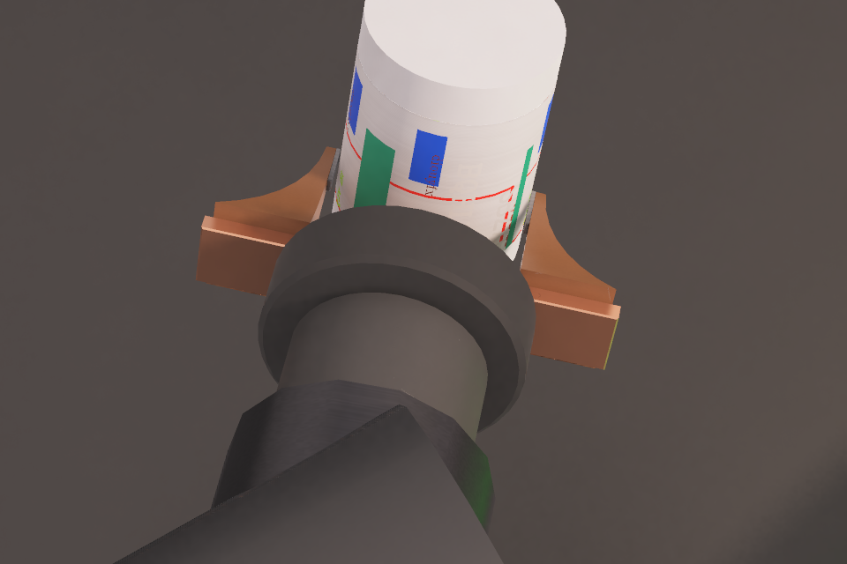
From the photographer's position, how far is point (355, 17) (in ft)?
4.032

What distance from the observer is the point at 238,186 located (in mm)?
1213

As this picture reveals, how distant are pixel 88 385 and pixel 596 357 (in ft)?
1.299

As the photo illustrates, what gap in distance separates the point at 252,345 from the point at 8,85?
0.162 meters

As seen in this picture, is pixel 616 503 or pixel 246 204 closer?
pixel 246 204

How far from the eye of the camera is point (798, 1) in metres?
1.227

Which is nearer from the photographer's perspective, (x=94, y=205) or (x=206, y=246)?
(x=206, y=246)

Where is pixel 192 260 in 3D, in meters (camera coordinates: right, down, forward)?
(-0.101, -0.009, 1.206)

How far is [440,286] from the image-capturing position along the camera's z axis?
2.650 feet

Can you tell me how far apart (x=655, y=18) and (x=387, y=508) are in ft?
1.817

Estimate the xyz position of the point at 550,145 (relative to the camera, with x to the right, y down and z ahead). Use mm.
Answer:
(56, -60, 1214)

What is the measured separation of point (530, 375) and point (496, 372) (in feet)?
1.195

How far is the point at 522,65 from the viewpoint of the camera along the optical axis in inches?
32.84

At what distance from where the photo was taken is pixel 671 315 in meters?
1.197

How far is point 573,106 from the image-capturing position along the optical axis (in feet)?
3.996

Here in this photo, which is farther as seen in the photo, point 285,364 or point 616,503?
point 616,503

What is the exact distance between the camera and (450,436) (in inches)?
30.35
